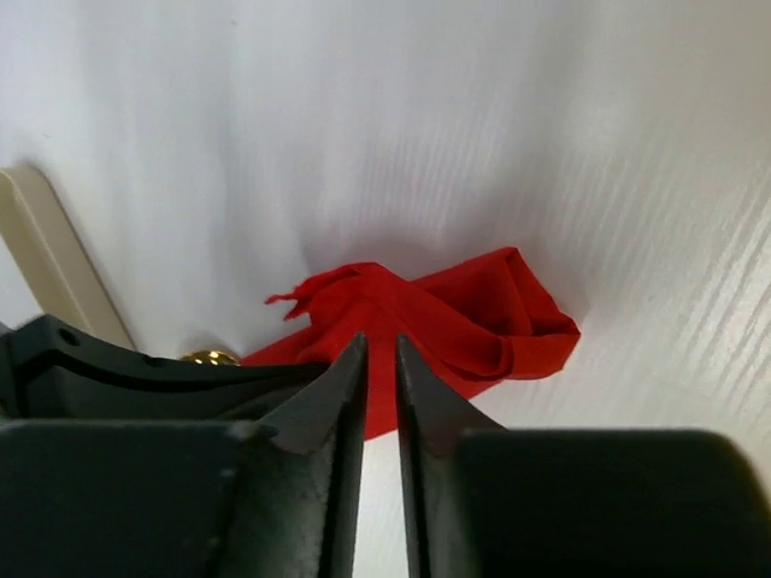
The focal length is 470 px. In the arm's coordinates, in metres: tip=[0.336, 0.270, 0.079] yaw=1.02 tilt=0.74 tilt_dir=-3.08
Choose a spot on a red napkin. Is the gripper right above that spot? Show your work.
Red napkin: pixel (483, 322)
Spot straight below the gripper: (421, 313)
Error right in the image: about 0.023 m
Error up in the image: about -0.003 m
Image right, in the arm's axes = (cos(yaw), sin(yaw)) = (cos(1.02), sin(1.02)) = (0.523, 0.852)
Image up, in the arm's axes = (-sin(yaw), cos(yaw)) = (-0.852, 0.523)
Move = error right * image right + error up * image up = 0.023 * (0.523, 0.852) + (-0.003) * (-0.852, 0.523) = (0.015, 0.018) m
New position = tip + move = (0.336, 0.270) + (0.015, 0.018) = (0.351, 0.288) m
Length of the move = sqrt(0.015^2 + 0.018^2) = 0.023 m
Lined up (within 0.02 m)? 0.023 >= 0.02, so no
